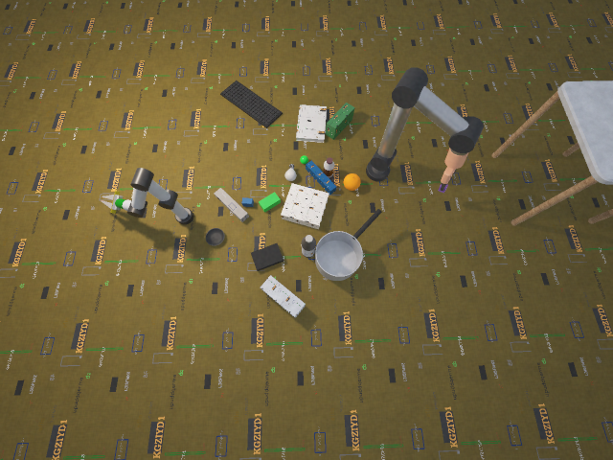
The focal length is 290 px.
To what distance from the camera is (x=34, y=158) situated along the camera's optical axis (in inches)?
60.30

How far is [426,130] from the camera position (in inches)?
63.40

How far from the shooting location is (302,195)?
55.53 inches

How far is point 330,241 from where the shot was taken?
1.386m

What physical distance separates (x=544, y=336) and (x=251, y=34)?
2.237 metres

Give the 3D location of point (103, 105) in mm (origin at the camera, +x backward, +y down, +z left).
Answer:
(-1652, -695, 1135)

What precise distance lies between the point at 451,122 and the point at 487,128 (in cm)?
77.5

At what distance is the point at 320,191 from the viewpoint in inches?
55.90

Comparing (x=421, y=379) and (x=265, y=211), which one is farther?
(x=265, y=211)

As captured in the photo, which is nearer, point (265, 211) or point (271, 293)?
point (271, 293)

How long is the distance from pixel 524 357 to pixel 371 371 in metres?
0.642

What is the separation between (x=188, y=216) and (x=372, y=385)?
1092mm

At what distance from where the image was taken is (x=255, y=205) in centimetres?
145.0

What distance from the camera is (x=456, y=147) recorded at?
43.07 inches

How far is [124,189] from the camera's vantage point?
1.475 meters

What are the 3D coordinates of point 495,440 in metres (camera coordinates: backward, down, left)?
(-1.122, 0.800, -0.720)

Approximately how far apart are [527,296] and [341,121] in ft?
3.894

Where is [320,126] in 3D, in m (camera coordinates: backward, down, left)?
(-1.584, -0.558, -0.075)

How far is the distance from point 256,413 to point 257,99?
153.6 centimetres

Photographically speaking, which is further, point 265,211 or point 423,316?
point 265,211

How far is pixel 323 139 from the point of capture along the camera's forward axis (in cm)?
155.5
